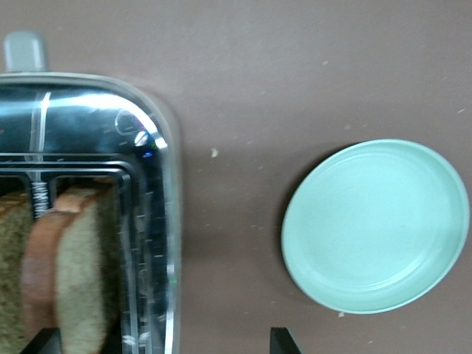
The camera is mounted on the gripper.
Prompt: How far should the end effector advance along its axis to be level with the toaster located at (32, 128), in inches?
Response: Roughly 1.5in.

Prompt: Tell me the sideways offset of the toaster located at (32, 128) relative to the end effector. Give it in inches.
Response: Close to 3.0in to the left.

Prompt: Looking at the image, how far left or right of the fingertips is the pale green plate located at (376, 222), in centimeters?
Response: It comes to 22.0cm to the right.

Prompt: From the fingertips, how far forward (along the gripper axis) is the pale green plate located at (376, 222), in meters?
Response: Roughly 0.235m ahead of the tips.

